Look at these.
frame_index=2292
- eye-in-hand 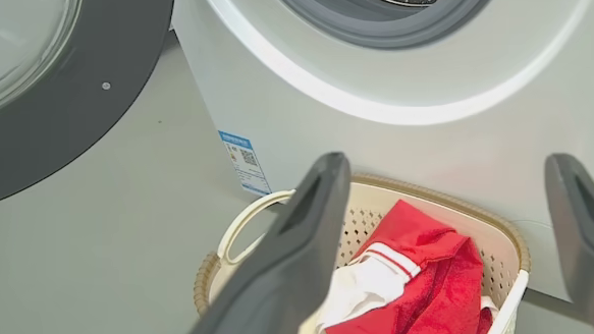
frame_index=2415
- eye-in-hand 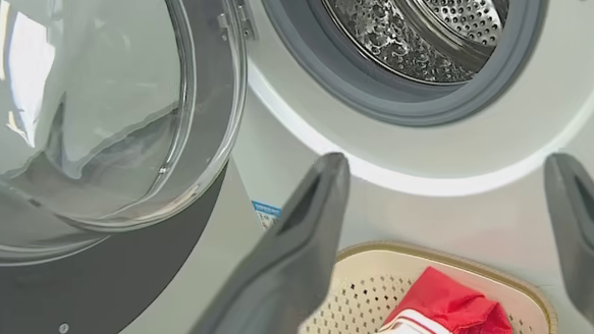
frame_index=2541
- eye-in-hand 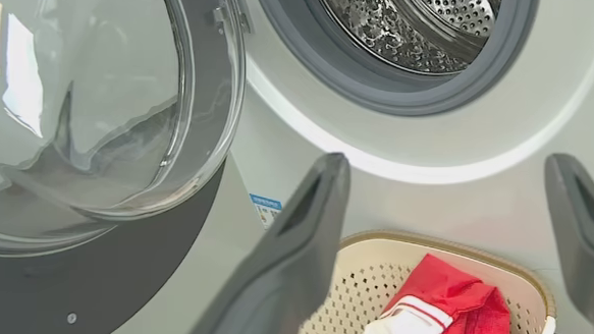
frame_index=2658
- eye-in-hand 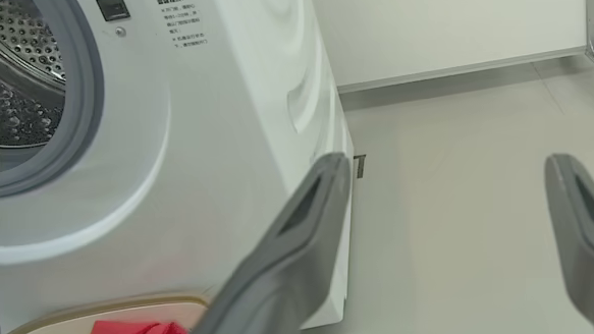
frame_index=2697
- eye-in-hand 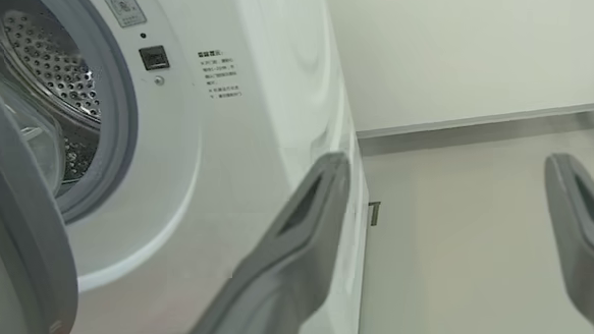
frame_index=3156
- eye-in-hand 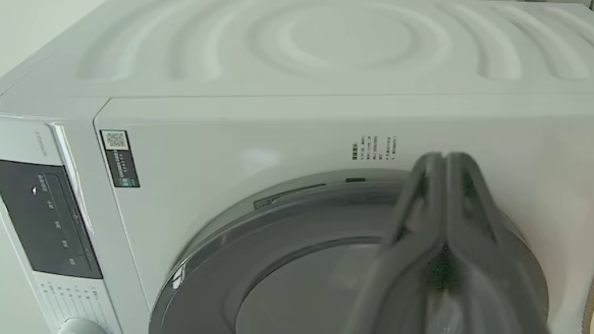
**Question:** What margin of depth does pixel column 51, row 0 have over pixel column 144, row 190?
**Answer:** About 591 mm.

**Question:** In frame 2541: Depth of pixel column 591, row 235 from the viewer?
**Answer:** About 80 mm.

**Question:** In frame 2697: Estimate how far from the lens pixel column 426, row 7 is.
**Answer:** About 1060 mm.

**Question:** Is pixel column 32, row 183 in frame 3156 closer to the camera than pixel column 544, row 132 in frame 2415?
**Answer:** No.

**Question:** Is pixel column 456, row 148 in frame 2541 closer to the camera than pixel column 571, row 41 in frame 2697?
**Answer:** Yes.

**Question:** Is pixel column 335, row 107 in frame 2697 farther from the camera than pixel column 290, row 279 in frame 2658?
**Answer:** Yes.

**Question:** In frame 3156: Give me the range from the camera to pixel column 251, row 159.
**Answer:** About 543 mm.

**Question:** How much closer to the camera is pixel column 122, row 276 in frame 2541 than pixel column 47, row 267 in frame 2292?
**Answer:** 466 mm.

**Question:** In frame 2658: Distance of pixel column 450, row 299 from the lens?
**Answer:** About 702 mm.

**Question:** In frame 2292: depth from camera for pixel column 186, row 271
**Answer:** About 817 mm.

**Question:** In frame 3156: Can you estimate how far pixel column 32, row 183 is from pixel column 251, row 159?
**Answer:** About 207 mm.

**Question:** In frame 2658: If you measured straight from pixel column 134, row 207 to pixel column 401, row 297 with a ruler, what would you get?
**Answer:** About 382 mm.

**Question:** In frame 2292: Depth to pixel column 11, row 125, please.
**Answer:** About 549 mm.

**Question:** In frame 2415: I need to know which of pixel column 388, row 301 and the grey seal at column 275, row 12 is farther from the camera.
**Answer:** Pixel column 388, row 301.

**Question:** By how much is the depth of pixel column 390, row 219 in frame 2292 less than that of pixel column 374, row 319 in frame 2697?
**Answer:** 230 mm.

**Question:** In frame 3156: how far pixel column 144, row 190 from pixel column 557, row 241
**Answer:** About 465 mm.

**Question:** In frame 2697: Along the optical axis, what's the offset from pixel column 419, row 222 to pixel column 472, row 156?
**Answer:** About 181 mm.

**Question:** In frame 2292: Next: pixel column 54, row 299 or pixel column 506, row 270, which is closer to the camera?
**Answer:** Pixel column 506, row 270.

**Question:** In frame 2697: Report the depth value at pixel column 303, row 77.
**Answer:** About 658 mm.

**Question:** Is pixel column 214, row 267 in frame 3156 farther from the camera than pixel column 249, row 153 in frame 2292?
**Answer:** No.

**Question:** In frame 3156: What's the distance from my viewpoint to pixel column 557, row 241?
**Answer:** About 558 mm.

